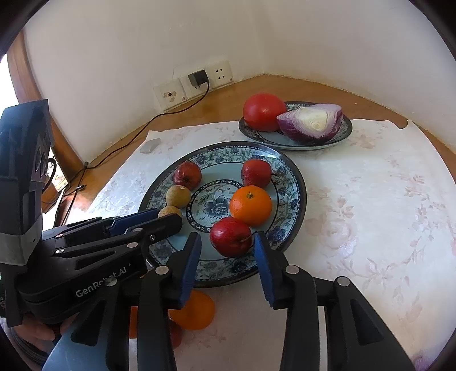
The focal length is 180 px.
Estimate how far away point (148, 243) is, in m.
0.114
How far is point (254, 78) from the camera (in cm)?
54.9
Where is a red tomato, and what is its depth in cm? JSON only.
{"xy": [263, 107], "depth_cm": 21.8}
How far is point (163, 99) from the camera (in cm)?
47.6
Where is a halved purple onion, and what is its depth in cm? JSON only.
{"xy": [315, 124], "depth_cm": 15.8}
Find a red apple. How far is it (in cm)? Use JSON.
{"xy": [230, 235], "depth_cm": 11.9}
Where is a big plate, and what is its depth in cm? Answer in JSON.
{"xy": [221, 161], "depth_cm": 21.9}
